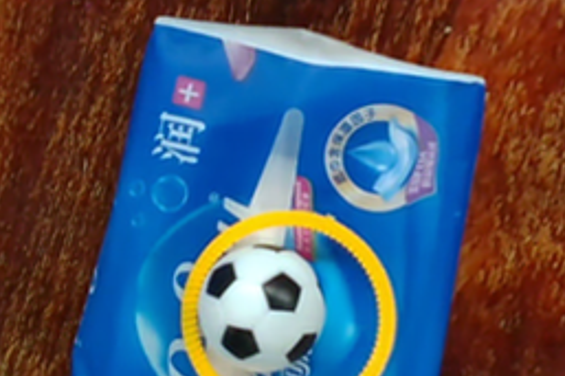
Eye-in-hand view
| the ball span across | 3.4cm. |
| the blue pack observed depth | 27.7cm. |
| the ball camera range | 26.2cm. |
